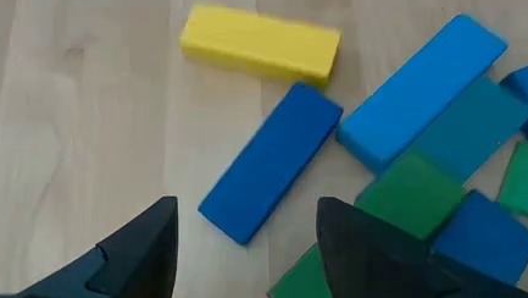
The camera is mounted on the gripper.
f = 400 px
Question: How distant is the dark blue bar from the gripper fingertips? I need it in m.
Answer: 0.059

